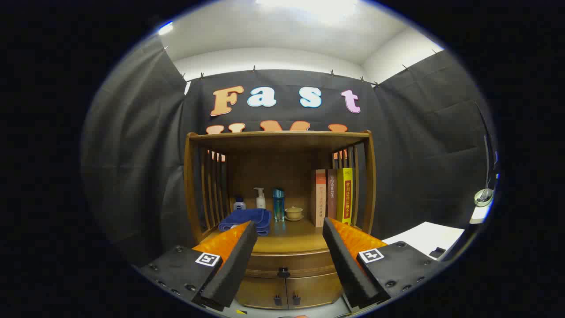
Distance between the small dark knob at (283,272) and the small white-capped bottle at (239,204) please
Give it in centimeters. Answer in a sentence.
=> The small dark knob at (283,272) and the small white-capped bottle at (239,204) sit about 44.2 cm from each other.
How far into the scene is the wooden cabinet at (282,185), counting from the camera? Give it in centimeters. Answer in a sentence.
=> The depth of the wooden cabinet at (282,185) is 75.8 cm.
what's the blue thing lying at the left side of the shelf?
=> a folded blue towel
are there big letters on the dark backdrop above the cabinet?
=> yes, there are big letters up there.
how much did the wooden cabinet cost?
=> can't tell from a photo
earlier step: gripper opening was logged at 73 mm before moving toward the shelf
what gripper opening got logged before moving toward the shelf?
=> it was logged at 73 mm.
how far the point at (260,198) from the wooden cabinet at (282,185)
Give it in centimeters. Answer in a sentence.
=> The 3D distance between the point at (260,198) and the wooden cabinet at (282,185) comes to 14.2 cm.
